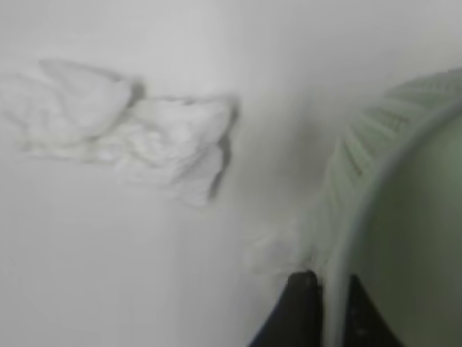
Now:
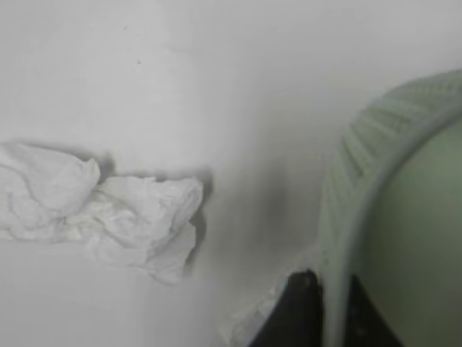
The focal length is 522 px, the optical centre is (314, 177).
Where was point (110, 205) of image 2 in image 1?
[140, 127]
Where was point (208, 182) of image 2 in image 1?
[235, 106]
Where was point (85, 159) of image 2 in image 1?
[116, 81]
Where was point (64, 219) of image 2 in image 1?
[96, 139]
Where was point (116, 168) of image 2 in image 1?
[147, 91]
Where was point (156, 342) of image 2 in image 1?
[182, 264]
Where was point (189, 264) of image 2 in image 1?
[215, 188]
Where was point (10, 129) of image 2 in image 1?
[45, 49]
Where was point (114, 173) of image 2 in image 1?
[145, 96]
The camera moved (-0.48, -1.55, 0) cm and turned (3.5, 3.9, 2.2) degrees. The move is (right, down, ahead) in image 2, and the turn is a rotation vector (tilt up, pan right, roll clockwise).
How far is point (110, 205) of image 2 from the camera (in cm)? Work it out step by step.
In image 1: (140, 127)
Lens distortion: small
Corrected for the turn = (140, 127) rotated by (-3.5, -3.9, -2.2) degrees = (99, 166)
Disparity in y = 166 − 205 = -39 px
Pixels from centre = 166 − 177 = -11 px
Depth = (focal length × move down − pixels from centre × move ahead) / disparity = (522 × (-1.55) − (-11) × 0) / (-39) = (-809.1 − 0) / (-39) = -809.1 / (-39) = 20.7 cm
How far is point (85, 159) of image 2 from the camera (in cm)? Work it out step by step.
In image 1: (116, 81)
Lens distortion: small
Corrected for the turn = (116, 81) rotated by (-3.5, -3.9, -2.2) degrees = (73, 120)
Disparity in y = 120 − 159 = -39 px
Pixels from centre = 120 − 177 = -57 px
Depth = (focal length × move down − pixels from centre × move ahead) / disparity = (522 × (-1.55) − (-57) × 0) / (-39) = (-809.1 − 0) / (-39) = -809.1 / (-39) = 20.7 cm
